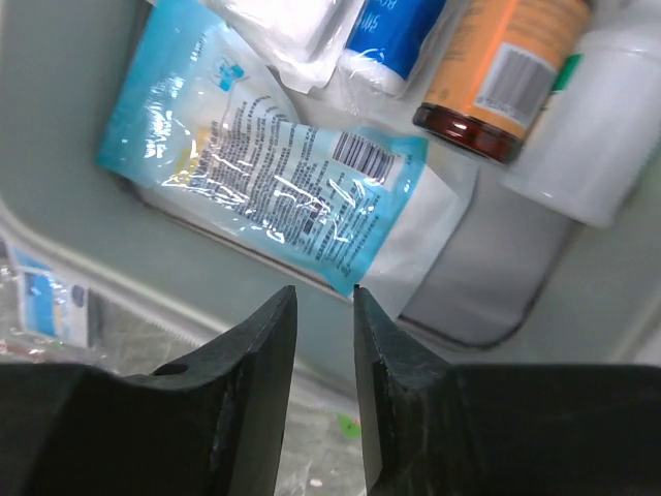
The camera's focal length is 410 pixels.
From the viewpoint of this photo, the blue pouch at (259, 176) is 19.9 cm away.
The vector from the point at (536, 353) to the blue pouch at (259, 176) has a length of 15.1 cm.
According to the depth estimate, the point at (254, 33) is 18.5 cm from the camera.
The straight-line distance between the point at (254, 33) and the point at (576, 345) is 18.9 cm.
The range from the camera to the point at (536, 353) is 17.8 cm.
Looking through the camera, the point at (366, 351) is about 8.8 cm away.
